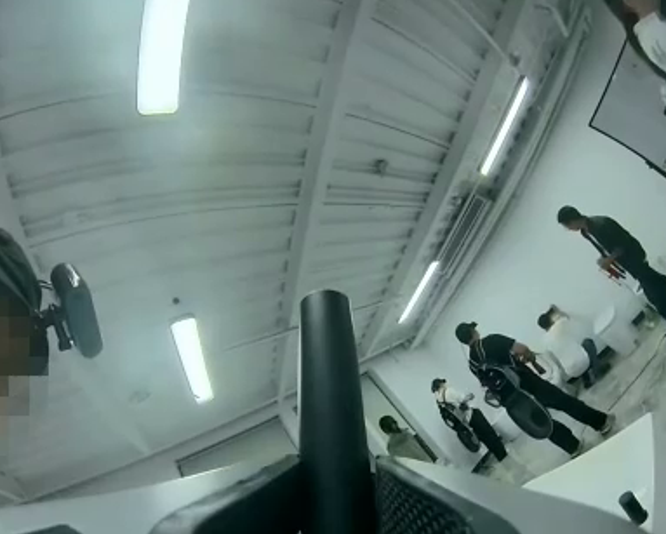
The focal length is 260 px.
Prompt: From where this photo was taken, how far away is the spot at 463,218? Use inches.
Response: about 136.4in

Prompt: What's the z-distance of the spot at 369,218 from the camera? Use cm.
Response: about 267.9cm

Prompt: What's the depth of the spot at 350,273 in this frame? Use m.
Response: about 3.022m

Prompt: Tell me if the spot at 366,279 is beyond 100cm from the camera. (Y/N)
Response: Y

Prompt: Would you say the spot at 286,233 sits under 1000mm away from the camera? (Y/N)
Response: N

